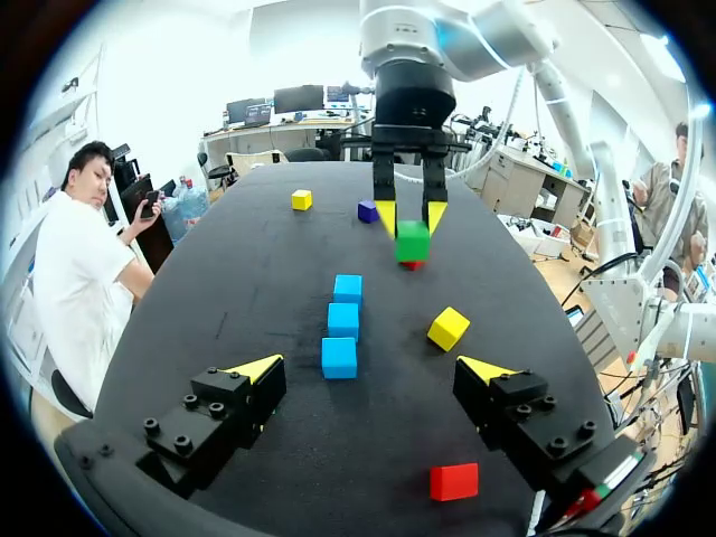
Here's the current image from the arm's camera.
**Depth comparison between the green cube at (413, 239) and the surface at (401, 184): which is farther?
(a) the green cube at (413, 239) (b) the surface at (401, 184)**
(b)

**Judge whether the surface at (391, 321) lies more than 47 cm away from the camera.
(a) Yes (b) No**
(b)

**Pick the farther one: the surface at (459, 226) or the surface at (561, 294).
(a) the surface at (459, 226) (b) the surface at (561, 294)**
(b)

